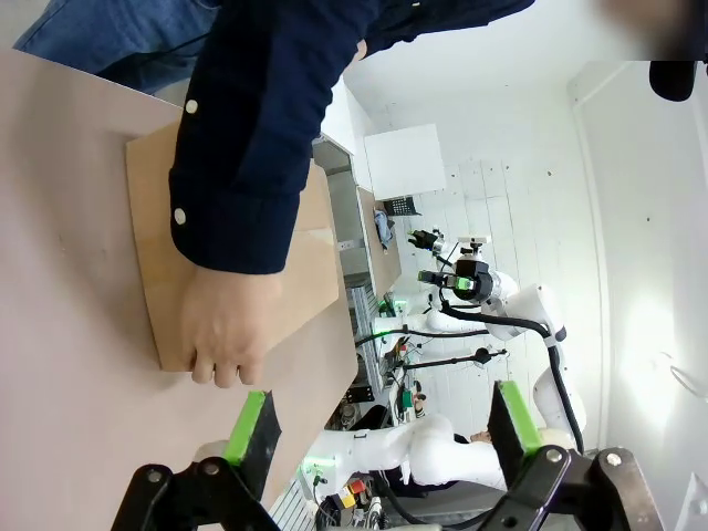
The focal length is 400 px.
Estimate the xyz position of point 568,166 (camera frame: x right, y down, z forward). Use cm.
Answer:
(170.3, -83.6, 281.4)

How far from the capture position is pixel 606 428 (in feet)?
9.841

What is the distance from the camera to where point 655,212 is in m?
1.916

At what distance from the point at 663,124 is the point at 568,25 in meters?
0.760

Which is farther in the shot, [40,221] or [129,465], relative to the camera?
[129,465]

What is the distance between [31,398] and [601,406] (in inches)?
151.78

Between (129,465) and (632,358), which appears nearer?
(129,465)

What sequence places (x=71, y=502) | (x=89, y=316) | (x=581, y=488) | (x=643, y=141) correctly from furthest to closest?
(x=643, y=141) > (x=89, y=316) > (x=71, y=502) > (x=581, y=488)

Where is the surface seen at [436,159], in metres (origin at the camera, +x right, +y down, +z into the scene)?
(0.456, -0.617, 2.132)

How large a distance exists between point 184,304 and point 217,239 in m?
0.096

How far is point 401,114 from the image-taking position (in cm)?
311.8

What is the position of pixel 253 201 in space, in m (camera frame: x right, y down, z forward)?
(-0.076, -0.053, 0.295)

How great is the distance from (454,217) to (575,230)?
101.3 centimetres

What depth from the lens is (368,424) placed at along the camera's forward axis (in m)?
2.395

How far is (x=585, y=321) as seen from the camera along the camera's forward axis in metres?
2.945

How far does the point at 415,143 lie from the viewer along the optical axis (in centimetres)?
214.7

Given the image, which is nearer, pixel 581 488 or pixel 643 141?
pixel 581 488

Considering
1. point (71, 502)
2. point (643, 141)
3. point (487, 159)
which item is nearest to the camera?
point (71, 502)

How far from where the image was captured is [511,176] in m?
2.961

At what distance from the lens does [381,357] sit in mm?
2010

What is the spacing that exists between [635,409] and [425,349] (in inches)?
70.14

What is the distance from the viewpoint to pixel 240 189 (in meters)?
0.286

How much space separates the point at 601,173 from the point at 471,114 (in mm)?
1123
